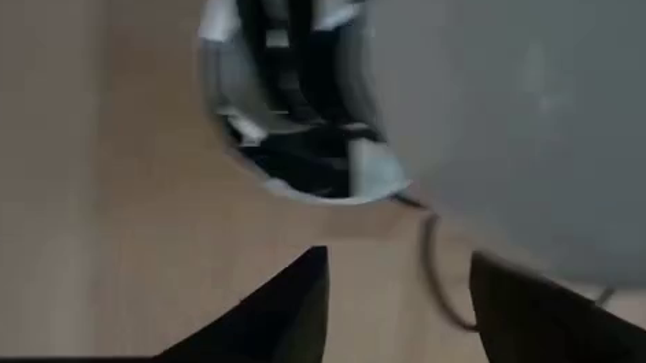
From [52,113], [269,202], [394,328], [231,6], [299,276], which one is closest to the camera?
[299,276]

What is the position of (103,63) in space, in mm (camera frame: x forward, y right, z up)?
(154, -73, 39)

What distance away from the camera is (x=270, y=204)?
0.590 feet

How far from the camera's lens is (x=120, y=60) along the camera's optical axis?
155 mm

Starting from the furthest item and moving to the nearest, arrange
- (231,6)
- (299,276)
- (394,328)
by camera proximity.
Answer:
(394,328) > (231,6) > (299,276)

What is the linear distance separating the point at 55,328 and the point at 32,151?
0.064 metres

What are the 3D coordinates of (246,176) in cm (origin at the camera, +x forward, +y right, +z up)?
(17.5, -2.9, 0.2)

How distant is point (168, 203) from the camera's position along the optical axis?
0.169m

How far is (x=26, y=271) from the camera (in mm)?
160

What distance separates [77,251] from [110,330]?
33mm

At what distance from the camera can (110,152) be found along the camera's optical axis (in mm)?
160

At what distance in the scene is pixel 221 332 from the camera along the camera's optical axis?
2.62 inches

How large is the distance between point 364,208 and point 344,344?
6.4cm

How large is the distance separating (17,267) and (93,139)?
0.051 m

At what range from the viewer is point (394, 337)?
0.691 ft

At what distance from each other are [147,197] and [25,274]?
4.7cm

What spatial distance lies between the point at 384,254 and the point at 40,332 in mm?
135

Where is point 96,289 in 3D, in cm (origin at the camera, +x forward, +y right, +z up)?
(16.8, -8.2, -4.0)

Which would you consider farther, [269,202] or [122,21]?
[269,202]

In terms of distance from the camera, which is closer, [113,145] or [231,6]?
[231,6]

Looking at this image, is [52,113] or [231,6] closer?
[231,6]

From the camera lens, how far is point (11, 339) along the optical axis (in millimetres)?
163

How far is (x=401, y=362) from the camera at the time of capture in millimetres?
215
